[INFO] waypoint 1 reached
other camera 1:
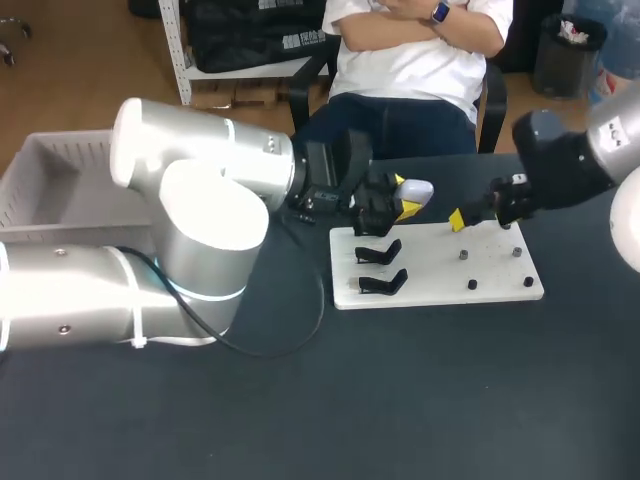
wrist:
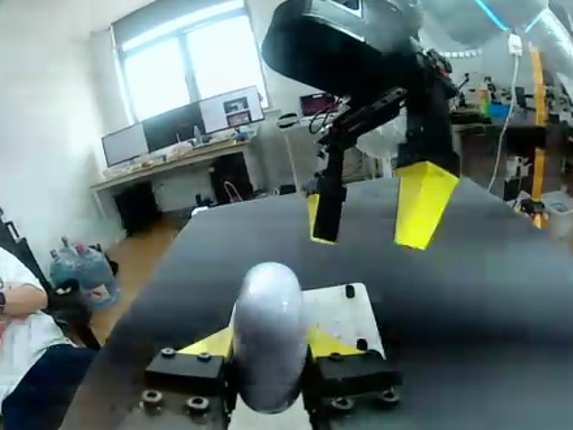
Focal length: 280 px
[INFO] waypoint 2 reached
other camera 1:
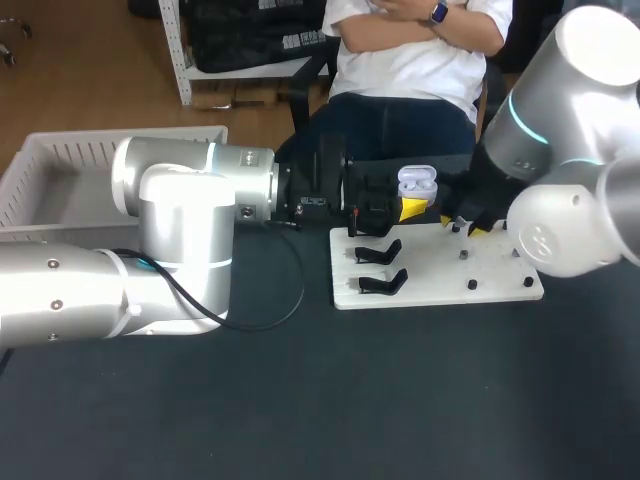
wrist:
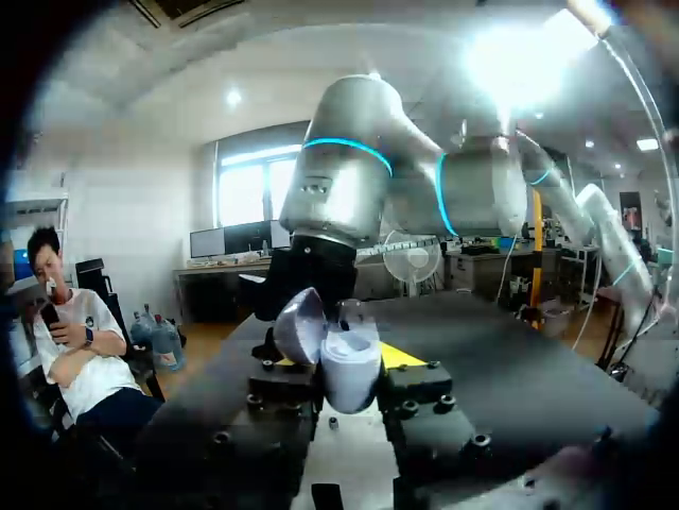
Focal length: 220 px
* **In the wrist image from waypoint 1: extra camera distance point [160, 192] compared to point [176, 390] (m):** 2.86
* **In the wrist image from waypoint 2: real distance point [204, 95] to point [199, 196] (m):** 1.60
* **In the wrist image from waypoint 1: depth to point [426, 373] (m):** 0.19
